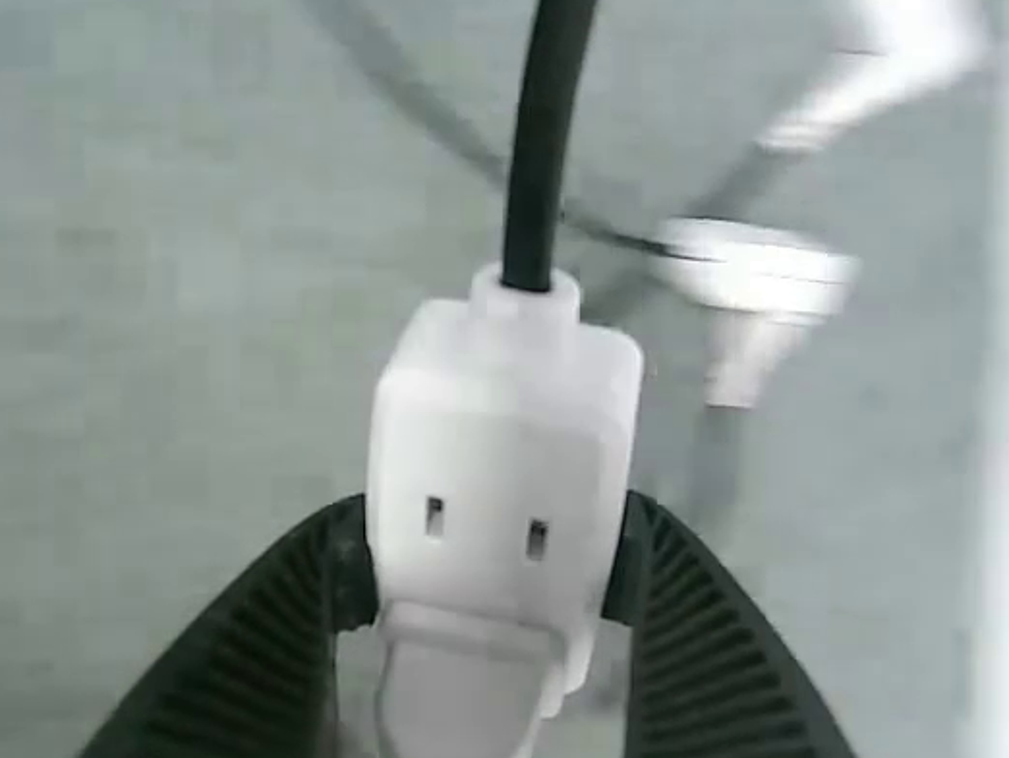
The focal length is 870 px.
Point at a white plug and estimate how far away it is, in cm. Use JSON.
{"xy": [507, 401], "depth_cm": 10.7}
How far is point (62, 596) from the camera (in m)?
0.221
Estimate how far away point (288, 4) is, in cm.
20.7
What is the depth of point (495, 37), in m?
0.231
